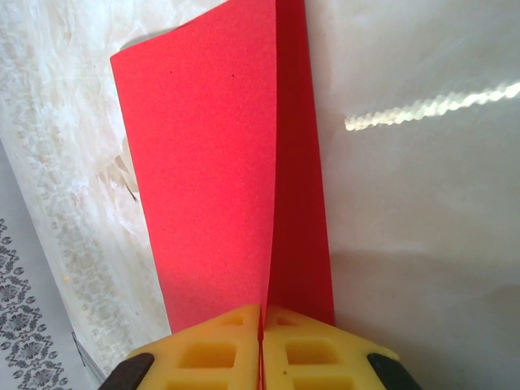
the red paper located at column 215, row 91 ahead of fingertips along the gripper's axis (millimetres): 24
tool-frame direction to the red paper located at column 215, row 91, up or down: up
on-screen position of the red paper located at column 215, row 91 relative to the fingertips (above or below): above
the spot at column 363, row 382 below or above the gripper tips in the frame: below
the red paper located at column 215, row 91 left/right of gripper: left
